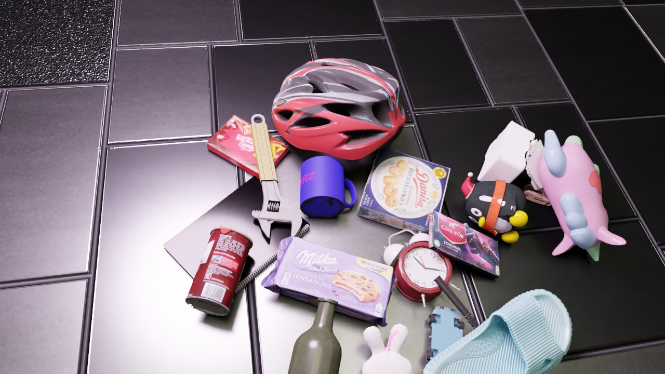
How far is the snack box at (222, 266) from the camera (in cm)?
74.4
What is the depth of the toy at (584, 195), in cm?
85.3
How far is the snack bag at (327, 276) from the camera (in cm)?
77.5
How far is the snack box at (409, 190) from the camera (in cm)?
89.2
